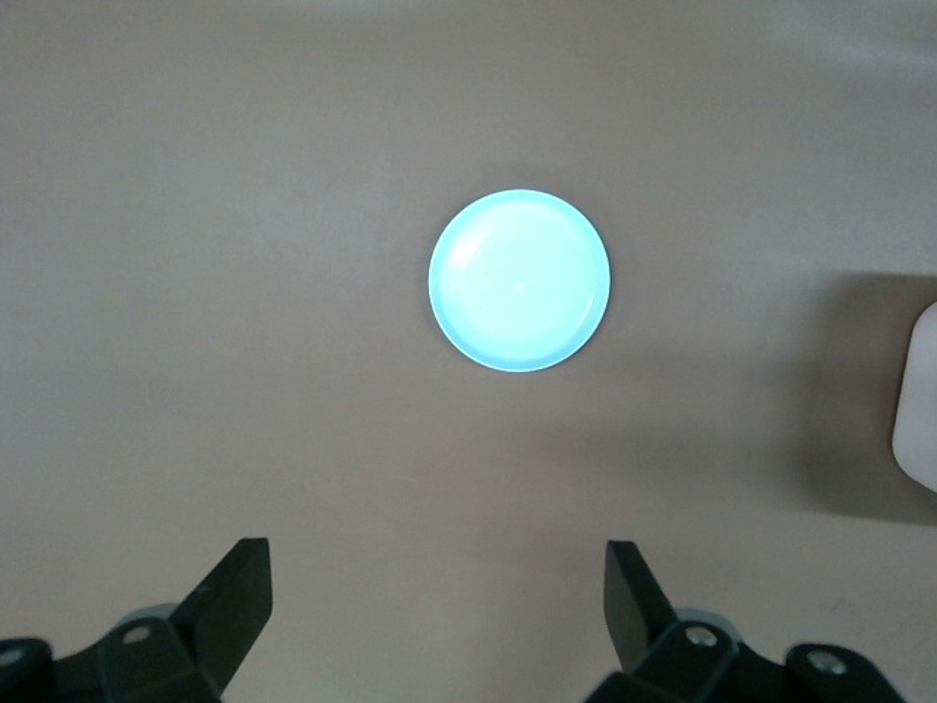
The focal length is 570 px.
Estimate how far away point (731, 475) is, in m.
0.608
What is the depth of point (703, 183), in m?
0.574
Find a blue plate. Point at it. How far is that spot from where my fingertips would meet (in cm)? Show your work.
Where the fingertips would meet: pixel (437, 572), depth ≈ 16.4 cm
Blue plate: pixel (517, 280), depth ≈ 59.6 cm
Forward = object depth - fingertip depth = 59.6 - 16.4 = 43.2 cm
Right of the fingertips ≈ 5.7 cm
Down from the fingertips ≈ -14.3 cm
Straight-line distance = √(forward² + right² + down²) = √(43.2² + 5.7² + (-14.3)²) = 45.9 cm
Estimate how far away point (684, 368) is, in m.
0.598
